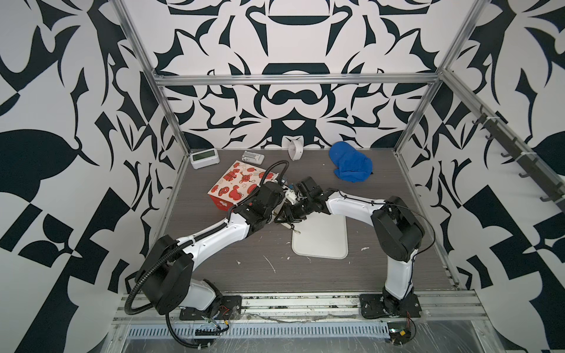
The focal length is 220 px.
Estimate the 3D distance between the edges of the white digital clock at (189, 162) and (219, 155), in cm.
14.9
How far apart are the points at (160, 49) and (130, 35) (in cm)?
9.7
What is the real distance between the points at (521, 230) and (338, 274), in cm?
55.0
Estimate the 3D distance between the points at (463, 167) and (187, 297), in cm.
99.7
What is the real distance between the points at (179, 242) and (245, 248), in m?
0.460
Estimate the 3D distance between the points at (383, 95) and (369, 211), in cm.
71.4
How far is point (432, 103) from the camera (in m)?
1.020
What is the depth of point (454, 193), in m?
0.869
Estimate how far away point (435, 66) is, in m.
0.934
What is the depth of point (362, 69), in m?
0.937
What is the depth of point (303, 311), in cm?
74.7
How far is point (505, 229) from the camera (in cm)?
67.1
